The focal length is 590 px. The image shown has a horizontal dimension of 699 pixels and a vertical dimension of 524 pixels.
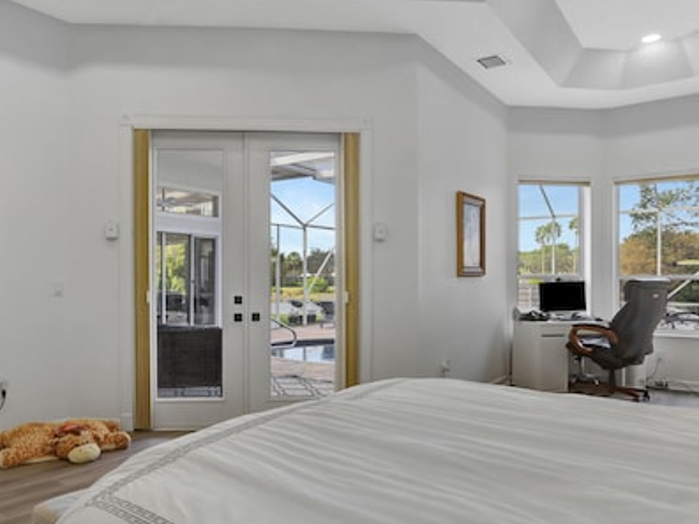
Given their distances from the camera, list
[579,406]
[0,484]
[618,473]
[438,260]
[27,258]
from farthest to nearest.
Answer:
[438,260]
[27,258]
[0,484]
[579,406]
[618,473]

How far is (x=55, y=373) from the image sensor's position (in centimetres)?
392

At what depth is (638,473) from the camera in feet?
4.60

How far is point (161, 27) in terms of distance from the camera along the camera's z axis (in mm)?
4039

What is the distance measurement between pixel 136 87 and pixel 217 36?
2.24ft

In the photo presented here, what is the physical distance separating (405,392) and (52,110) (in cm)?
323

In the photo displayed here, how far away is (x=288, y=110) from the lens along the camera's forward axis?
4242 millimetres

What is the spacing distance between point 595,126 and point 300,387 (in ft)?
14.1

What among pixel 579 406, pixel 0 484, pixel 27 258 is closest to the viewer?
pixel 579 406

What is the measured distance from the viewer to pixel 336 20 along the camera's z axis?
4.13m

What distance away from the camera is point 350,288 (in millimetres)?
4357

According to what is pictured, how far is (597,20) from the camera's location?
490 centimetres

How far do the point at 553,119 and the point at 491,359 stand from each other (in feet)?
8.56

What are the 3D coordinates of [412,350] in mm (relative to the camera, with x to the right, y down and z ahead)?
(443, 648, 4468)

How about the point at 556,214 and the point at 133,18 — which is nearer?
the point at 133,18

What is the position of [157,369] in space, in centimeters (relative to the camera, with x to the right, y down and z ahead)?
(-138, 78, 414)

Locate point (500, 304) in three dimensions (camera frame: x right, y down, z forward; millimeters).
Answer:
(1422, 405, 5942)

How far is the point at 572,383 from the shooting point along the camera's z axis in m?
6.00

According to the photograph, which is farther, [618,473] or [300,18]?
[300,18]

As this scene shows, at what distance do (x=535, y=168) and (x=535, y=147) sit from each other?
22 centimetres

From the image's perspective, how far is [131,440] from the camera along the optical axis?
12.5 ft

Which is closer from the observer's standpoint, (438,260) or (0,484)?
(0,484)

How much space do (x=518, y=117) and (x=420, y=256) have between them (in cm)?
257
